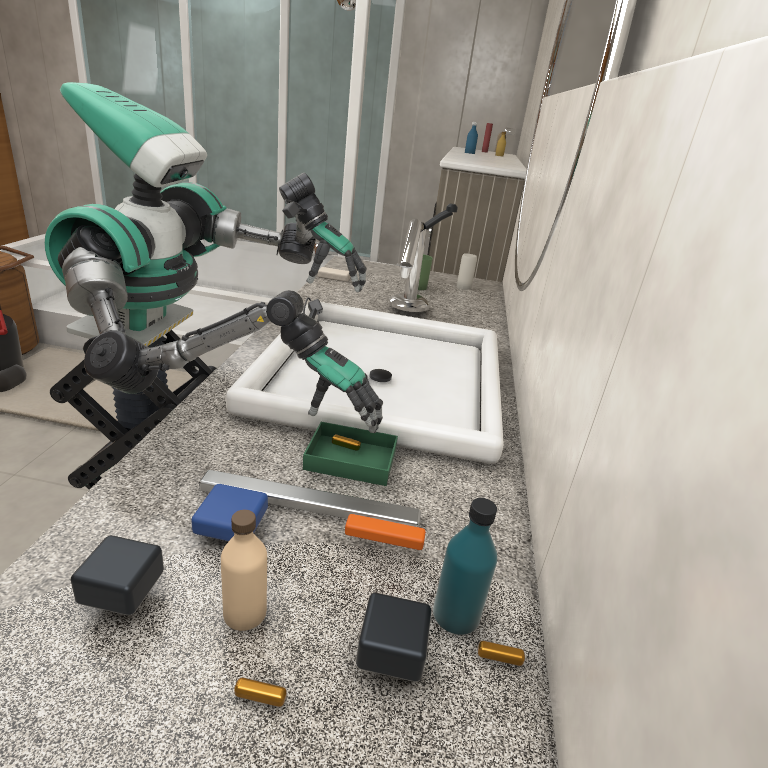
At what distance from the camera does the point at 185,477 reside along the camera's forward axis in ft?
3.069

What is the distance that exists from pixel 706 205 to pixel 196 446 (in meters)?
0.891

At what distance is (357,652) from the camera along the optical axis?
0.620 meters

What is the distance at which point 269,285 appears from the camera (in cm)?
402.0

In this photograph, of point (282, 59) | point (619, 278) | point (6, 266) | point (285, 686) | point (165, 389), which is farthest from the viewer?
point (282, 59)

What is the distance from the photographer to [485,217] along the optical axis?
7.664 ft

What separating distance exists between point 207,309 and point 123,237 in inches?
106.95

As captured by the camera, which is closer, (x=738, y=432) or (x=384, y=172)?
(x=738, y=432)

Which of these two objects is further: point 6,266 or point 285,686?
point 6,266

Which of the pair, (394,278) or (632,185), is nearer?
(632,185)

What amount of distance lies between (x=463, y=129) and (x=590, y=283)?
3141 mm

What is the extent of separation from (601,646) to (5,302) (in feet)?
10.948

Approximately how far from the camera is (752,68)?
426mm

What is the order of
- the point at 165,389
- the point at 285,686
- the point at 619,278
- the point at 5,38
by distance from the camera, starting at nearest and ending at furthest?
the point at 285,686 < the point at 619,278 < the point at 165,389 < the point at 5,38

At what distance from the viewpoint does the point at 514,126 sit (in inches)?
136.99

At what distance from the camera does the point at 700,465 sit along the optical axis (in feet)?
1.303

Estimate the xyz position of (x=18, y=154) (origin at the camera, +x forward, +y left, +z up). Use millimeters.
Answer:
(4123, 2839, 1783)

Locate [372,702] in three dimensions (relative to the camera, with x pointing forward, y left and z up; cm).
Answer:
(62.3, 1.4, -37.4)

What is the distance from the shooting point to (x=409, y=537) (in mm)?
782

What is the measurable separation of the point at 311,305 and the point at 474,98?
10.143 ft

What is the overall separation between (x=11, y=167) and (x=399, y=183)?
305.2cm

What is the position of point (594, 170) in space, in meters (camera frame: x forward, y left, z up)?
(0.917, -0.364, 0.369)

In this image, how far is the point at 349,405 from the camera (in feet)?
3.865
